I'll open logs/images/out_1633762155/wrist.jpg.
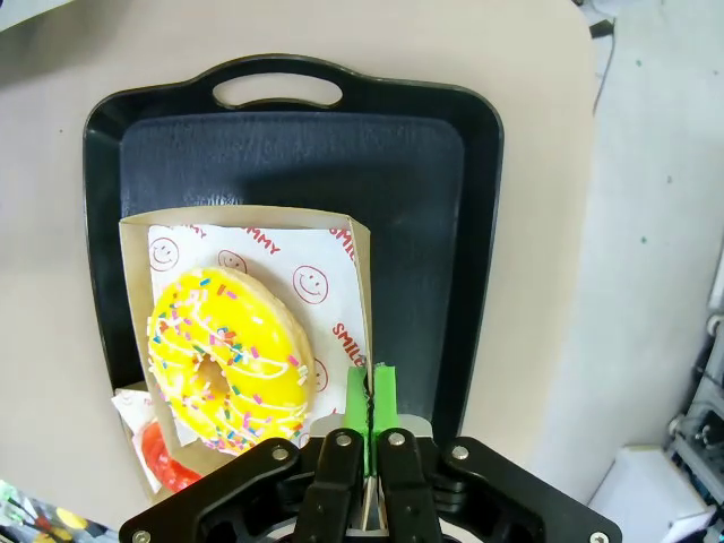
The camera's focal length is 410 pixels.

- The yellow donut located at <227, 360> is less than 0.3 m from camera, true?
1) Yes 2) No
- 1
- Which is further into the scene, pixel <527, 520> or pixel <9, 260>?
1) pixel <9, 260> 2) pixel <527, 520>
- 1
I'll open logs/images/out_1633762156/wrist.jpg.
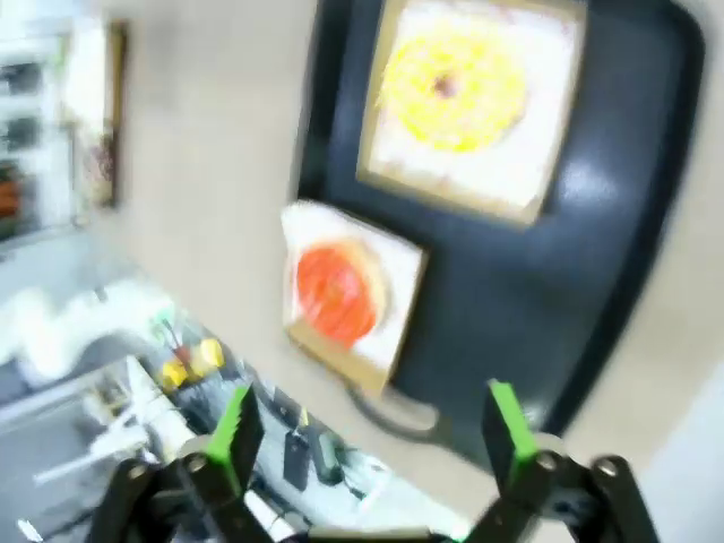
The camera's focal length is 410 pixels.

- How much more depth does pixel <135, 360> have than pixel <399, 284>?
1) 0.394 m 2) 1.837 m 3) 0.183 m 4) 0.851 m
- 4
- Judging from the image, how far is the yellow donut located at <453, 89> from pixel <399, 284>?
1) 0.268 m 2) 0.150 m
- 2
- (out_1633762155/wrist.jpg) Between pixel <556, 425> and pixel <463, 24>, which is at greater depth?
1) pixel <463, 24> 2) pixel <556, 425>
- 2
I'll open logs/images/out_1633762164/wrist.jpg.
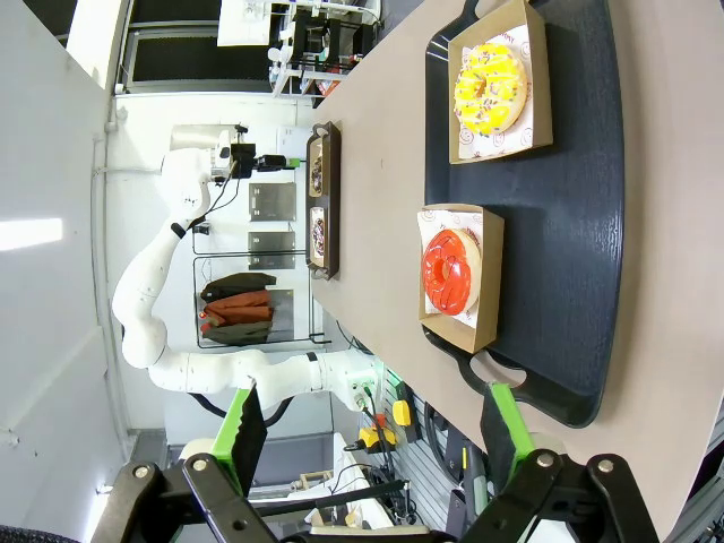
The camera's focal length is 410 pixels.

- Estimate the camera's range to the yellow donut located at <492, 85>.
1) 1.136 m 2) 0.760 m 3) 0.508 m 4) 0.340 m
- 4
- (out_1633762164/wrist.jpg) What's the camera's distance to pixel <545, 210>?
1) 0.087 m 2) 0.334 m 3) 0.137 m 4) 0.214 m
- 2
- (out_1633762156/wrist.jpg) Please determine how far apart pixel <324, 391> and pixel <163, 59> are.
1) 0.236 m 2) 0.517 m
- 2
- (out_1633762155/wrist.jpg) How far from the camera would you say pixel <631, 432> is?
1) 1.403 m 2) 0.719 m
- 1
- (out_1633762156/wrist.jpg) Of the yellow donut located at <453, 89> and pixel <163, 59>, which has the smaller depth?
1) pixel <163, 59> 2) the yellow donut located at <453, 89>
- 2
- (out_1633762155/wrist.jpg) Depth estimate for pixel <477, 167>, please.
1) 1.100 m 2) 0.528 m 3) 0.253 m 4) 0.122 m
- 3
